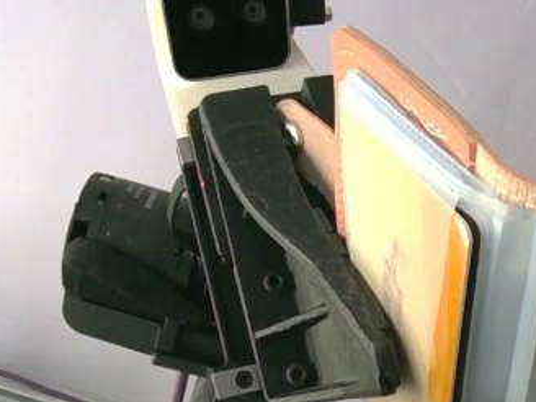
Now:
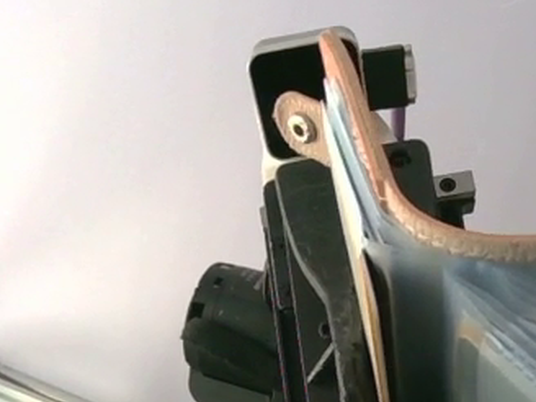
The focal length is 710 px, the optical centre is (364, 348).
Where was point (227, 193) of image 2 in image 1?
[33, 87]
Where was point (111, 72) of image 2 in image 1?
out of view
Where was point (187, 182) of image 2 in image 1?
out of view
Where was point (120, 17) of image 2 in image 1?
out of view
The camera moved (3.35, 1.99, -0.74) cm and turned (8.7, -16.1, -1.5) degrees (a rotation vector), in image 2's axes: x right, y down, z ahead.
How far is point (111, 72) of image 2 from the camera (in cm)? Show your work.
In image 1: out of view, so can't triangulate
Estimated depth ≈ 61.8 cm
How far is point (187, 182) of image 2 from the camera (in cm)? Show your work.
In image 1: out of view, so can't triangulate
Estimated depth ≈ 64.9 cm
